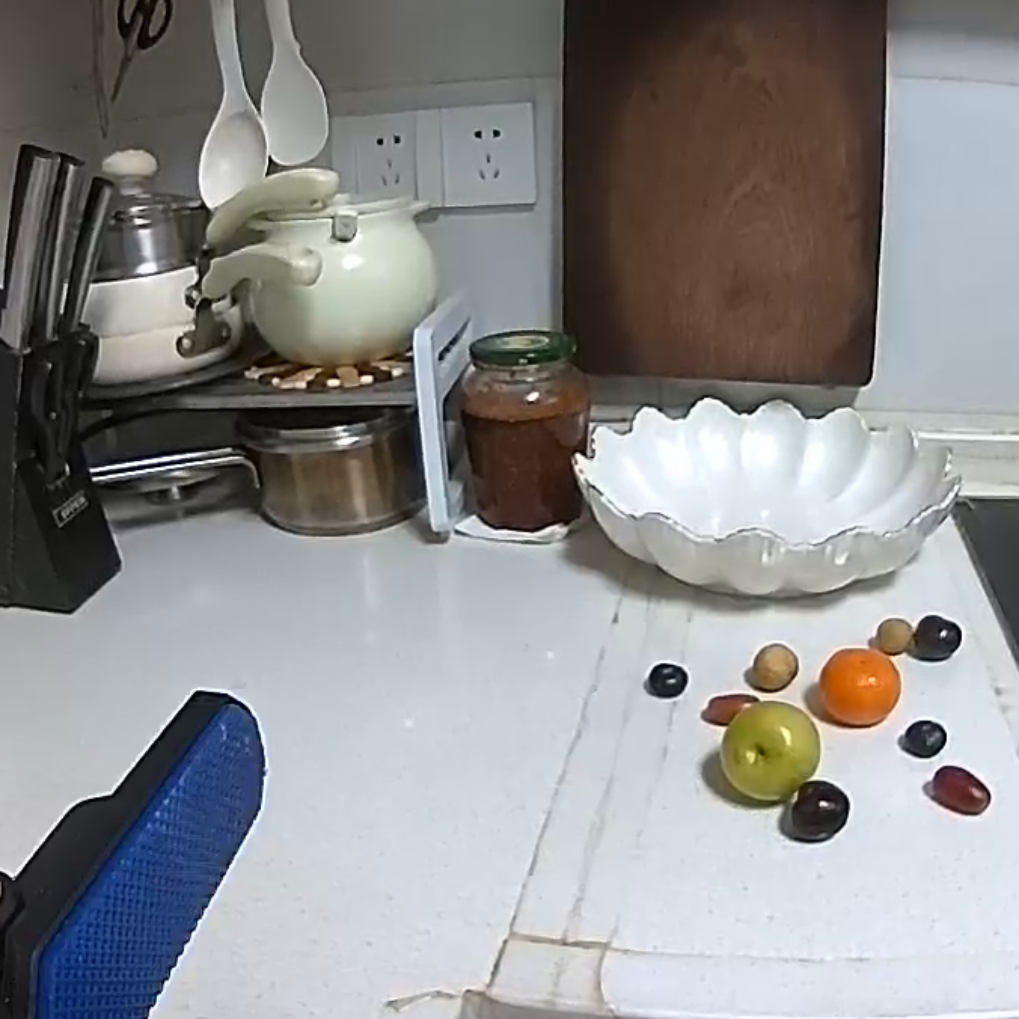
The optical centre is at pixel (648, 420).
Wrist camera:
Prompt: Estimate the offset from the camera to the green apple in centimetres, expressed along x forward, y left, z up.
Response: (40.9, -5.7, -14.4)

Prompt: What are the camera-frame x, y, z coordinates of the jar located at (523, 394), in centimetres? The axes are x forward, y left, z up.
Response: (69.1, 9.0, 3.1)

